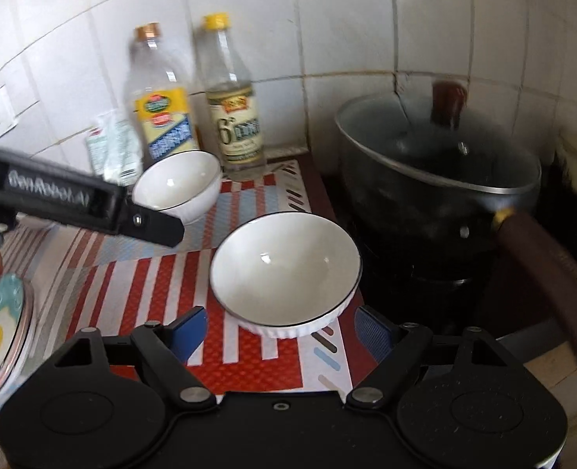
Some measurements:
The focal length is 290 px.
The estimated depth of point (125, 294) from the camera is 29 centimetres.
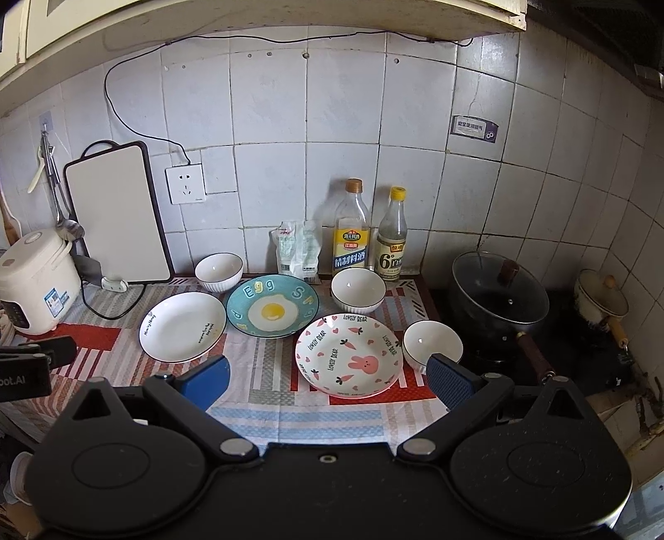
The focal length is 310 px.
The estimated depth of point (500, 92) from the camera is 50 centimetres.
